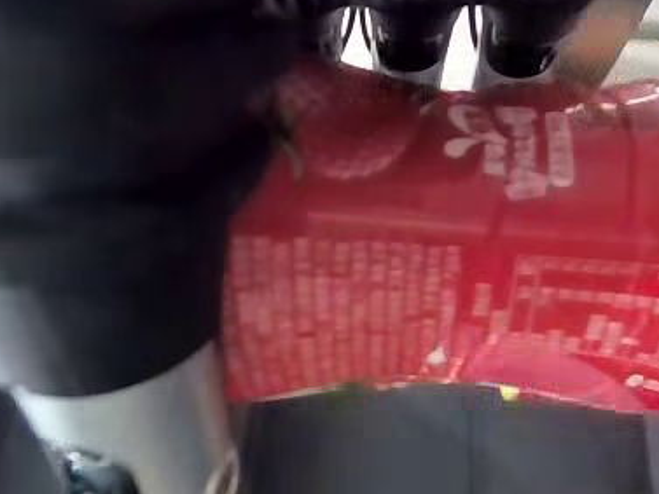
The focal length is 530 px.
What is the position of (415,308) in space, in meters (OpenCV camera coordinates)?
(0.014, 0.010, 0.084)

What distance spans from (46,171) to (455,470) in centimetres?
68.3

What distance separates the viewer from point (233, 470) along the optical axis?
82mm

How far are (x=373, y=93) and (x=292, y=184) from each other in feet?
0.077

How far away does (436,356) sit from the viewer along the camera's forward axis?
0.088 metres

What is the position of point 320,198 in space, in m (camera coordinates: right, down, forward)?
(-0.001, -0.007, 0.079)

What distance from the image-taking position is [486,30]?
0.351 ft

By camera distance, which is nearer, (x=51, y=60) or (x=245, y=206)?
(x=51, y=60)

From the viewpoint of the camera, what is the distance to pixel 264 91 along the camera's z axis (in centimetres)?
6.1

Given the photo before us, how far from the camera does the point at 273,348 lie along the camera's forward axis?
0.084 meters

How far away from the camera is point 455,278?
83 mm

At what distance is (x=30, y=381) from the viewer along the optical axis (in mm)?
62

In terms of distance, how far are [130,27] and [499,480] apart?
0.704 m

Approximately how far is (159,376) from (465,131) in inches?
2.34

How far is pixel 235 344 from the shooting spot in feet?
0.272

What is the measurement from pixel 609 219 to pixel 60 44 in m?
0.076

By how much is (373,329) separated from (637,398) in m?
0.051

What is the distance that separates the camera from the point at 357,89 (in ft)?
0.290

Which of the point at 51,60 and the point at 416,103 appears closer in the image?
the point at 51,60

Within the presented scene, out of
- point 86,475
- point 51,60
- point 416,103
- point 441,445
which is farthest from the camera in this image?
point 441,445

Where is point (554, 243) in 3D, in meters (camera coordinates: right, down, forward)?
(0.034, -0.001, 0.081)

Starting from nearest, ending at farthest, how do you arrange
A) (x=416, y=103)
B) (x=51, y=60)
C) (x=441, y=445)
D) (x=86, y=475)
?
(x=51, y=60), (x=86, y=475), (x=416, y=103), (x=441, y=445)
